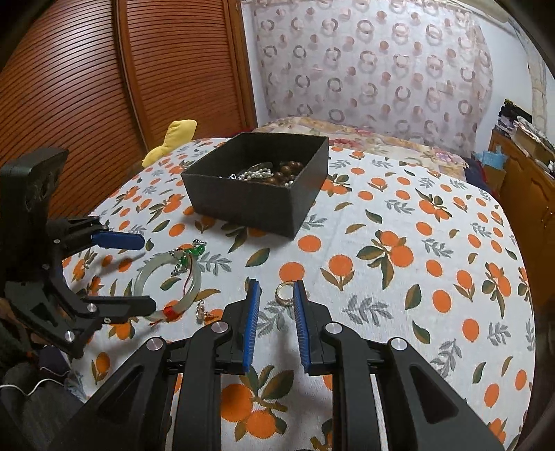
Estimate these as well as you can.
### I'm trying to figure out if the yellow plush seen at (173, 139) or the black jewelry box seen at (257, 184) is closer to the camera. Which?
black jewelry box

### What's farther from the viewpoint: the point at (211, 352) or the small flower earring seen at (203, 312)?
small flower earring seen at (203, 312)

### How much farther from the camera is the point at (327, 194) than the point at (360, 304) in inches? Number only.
4.0

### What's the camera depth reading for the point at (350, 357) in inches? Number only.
2.4

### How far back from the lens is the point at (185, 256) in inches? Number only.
7.8

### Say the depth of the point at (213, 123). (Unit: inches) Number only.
41.5

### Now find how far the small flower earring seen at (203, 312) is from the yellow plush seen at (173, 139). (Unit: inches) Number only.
24.4

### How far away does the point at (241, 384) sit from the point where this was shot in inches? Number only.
4.4

